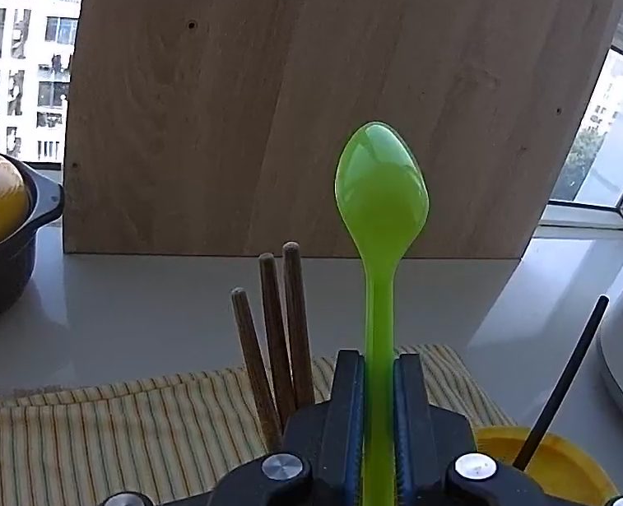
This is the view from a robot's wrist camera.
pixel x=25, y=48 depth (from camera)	40.2 centimetres
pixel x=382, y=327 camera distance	12.1 centimetres
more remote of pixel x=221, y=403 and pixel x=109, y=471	pixel x=221, y=403
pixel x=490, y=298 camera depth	54.1 centimetres
